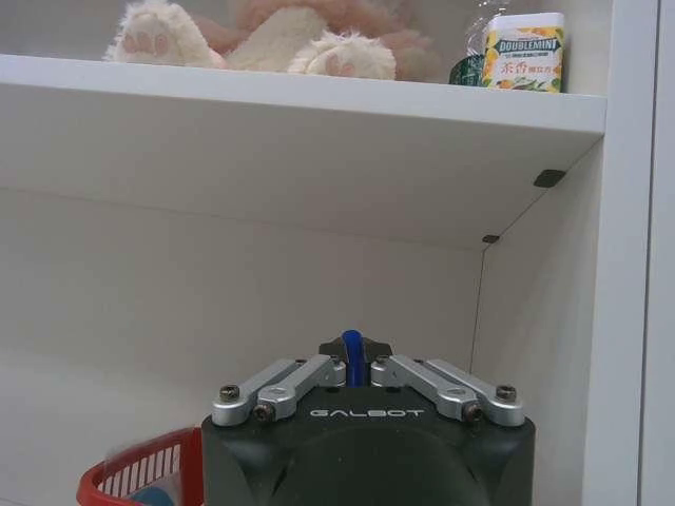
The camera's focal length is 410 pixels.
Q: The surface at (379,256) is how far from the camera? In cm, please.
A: It's roughly 41.3 centimetres from the lens.
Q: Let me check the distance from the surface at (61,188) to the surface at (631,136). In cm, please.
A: That's roughly 49.7 centimetres.
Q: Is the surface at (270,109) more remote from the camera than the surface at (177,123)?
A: No.
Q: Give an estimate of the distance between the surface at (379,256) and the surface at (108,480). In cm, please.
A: Best guess: 28.3 centimetres.
